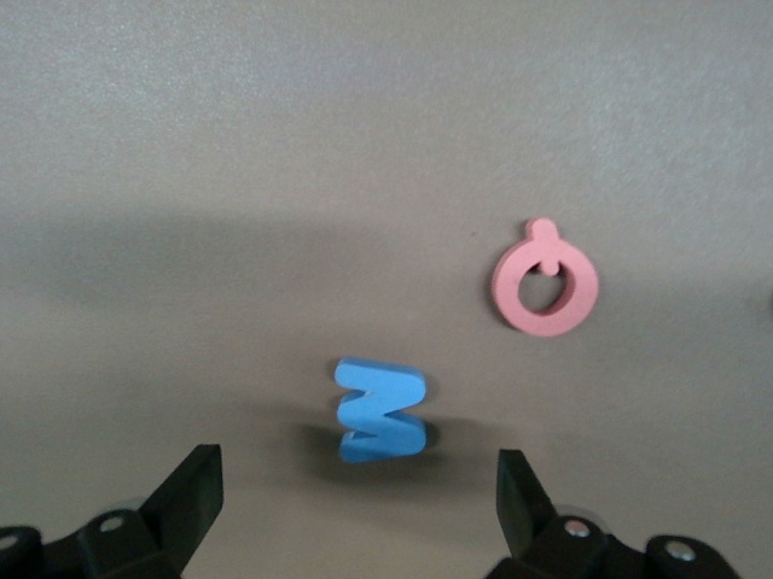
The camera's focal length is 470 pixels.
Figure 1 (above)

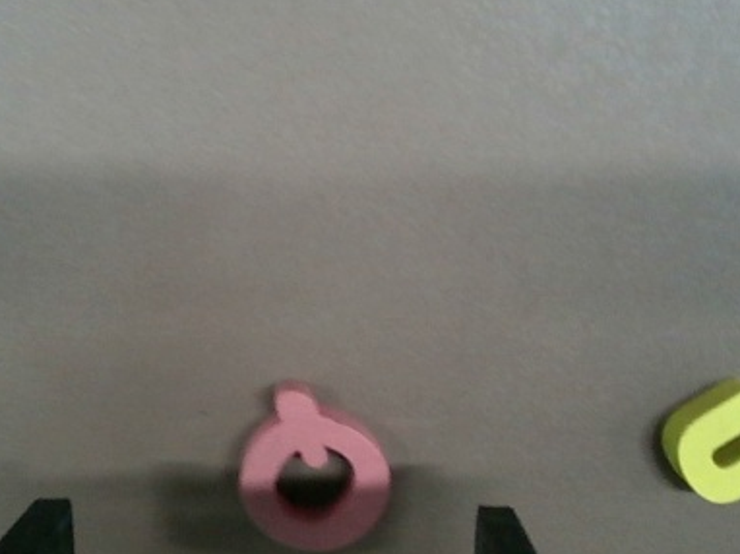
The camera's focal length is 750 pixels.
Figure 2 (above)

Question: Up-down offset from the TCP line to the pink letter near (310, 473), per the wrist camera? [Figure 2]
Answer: up by 1.4 cm

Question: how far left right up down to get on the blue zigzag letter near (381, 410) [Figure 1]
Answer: right by 0.7 cm / up by 2.1 cm

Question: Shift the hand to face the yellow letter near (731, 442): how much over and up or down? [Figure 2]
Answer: right by 10.4 cm / up by 2.1 cm

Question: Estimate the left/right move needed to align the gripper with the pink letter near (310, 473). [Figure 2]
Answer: right by 0.8 cm

